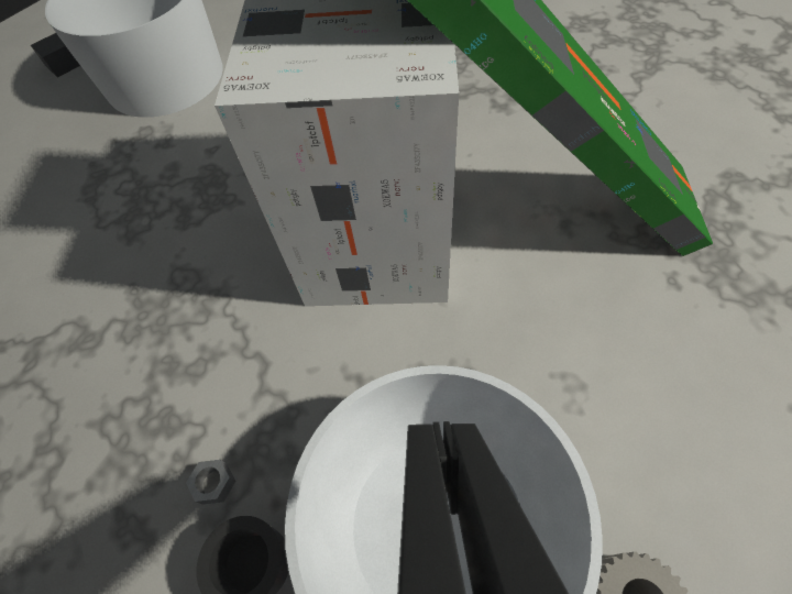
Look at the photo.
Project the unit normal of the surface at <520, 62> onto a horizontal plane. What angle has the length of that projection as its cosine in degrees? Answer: 0
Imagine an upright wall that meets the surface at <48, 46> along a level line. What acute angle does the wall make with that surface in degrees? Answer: 89
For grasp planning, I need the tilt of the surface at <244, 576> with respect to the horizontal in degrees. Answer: 0
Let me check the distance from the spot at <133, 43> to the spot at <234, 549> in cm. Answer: 29
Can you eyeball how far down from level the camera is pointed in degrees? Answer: 59
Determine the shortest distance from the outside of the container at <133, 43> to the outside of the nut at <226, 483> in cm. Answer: 25
